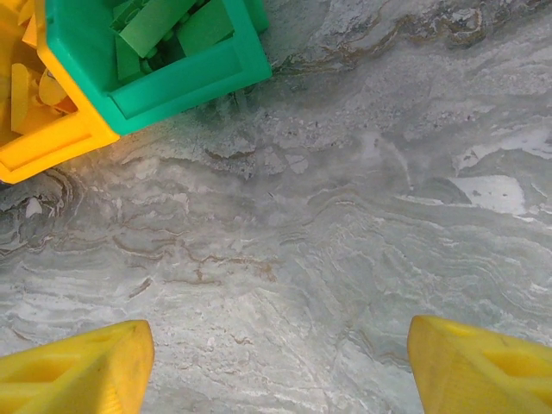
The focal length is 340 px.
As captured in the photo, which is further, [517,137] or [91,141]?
[91,141]

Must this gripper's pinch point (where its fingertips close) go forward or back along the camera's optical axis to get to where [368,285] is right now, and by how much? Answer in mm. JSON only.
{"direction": "forward", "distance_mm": 99}

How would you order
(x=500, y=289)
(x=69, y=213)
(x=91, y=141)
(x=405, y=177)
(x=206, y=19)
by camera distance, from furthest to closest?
(x=69, y=213)
(x=91, y=141)
(x=206, y=19)
(x=405, y=177)
(x=500, y=289)

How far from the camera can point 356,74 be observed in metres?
0.213

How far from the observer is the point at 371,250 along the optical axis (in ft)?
0.637

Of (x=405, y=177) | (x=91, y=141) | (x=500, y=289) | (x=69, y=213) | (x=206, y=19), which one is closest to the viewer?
(x=500, y=289)

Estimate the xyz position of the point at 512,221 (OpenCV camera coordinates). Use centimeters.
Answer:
(12.0, 0.7, 17.1)

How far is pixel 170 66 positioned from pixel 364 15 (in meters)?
0.129

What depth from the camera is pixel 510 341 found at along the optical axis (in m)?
0.073

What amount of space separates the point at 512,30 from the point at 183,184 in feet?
0.737

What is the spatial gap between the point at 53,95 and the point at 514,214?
1.072ft

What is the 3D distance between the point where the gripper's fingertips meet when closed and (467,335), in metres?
0.046

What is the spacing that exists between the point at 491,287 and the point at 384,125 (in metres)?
0.105

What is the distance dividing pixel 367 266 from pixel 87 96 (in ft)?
0.683

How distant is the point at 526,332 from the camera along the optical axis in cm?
16.2

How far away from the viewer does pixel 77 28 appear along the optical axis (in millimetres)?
214

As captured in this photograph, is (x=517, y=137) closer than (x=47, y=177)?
Yes

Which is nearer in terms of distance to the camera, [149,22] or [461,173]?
[461,173]

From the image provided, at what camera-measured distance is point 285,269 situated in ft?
0.694

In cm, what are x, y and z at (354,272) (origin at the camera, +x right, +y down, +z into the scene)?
(4.5, 3.8, 19.6)

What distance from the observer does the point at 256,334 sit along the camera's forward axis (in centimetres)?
21.2

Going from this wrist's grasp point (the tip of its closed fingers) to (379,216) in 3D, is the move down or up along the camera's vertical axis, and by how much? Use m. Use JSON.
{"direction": "up", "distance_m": 0.030}

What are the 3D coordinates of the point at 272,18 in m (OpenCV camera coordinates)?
(-0.004, -0.137, 0.242)

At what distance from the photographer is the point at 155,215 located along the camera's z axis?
0.837 feet

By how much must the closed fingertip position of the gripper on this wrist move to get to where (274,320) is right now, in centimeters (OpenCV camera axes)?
(-0.3, 3.5, 11.6)

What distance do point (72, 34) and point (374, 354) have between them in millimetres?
265

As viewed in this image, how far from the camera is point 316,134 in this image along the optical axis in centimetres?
21.7
